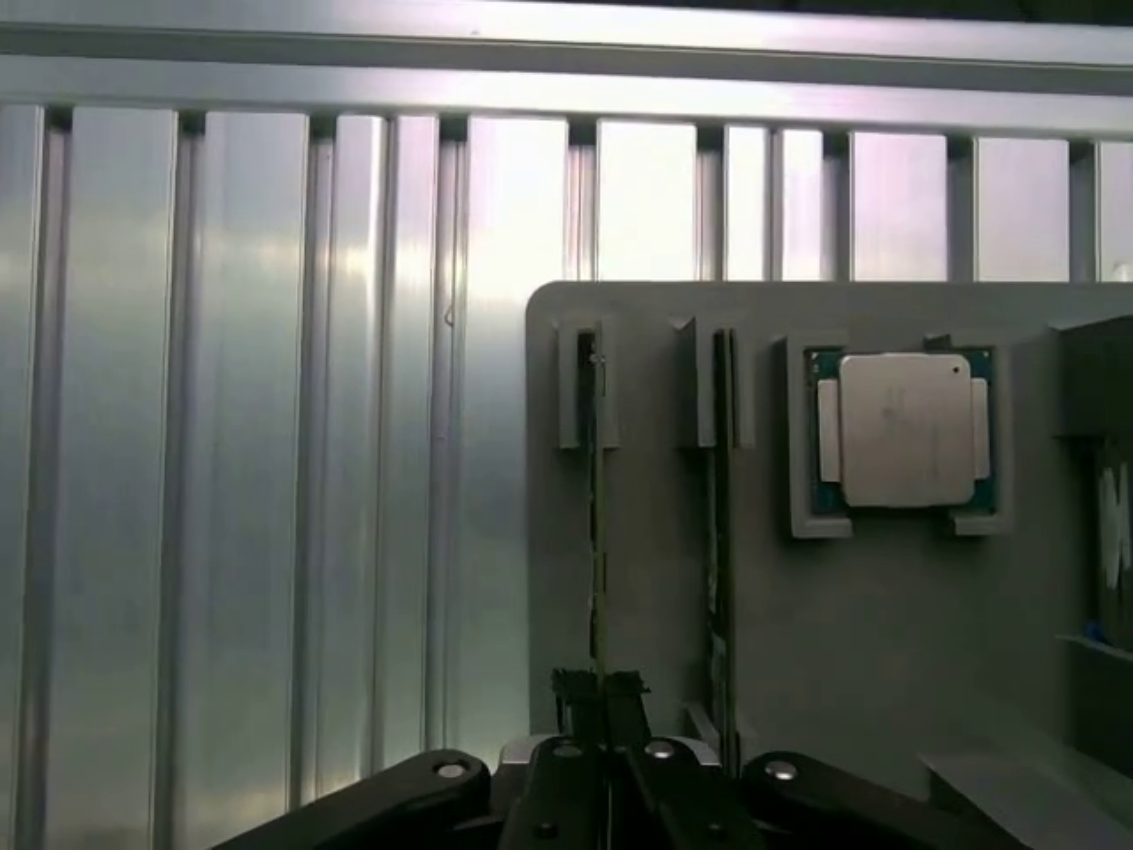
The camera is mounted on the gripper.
What distance is there between the square silver processor chip at x=903, y=431 and the grey holder at x=884, y=654?
a. 2.6 inches b. 4.3 inches
Answer:
a. 2.6 inches
Estimate the square silver processor chip's real width, not how big it looks in the image.
a. 0.9 inches b. 0.5 inches c. 1.5 inches
Answer:
c. 1.5 inches
Report the depth value at the grey holder.
a. 8.0 inches b. 16.1 inches c. 11.4 inches
Answer:
a. 8.0 inches
Could you estimate how far the ribbed metal table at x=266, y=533 is from the camera?
a. 8.2 inches b. 5.6 inches c. 3.9 inches
Answer:
a. 8.2 inches
what is distance of the square silver processor chip to the camera
a. 1.7 inches b. 3.6 inches c. 7.6 inches d. 15.9 inches
Answer:
c. 7.6 inches
